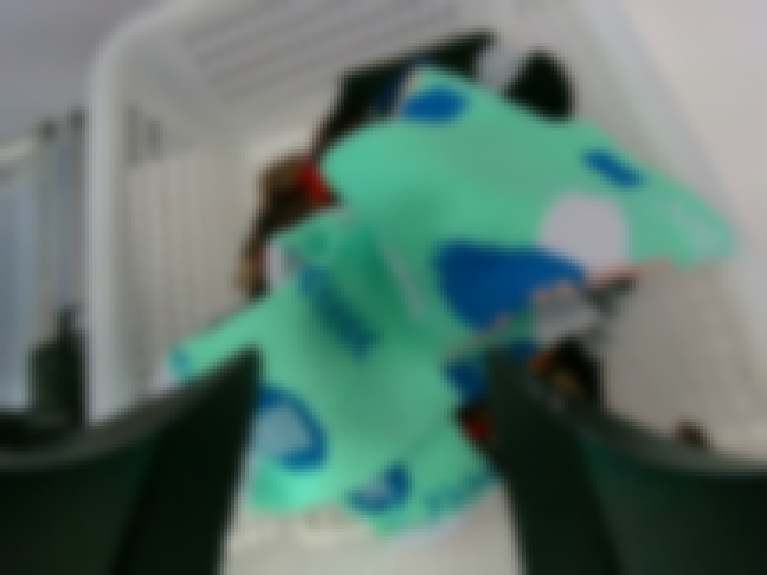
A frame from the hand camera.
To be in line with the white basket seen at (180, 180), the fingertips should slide 12.4 centimeters to the left.
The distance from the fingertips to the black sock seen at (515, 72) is 18.0 centimeters.
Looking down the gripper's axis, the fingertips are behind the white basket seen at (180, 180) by 16.3 centimeters.
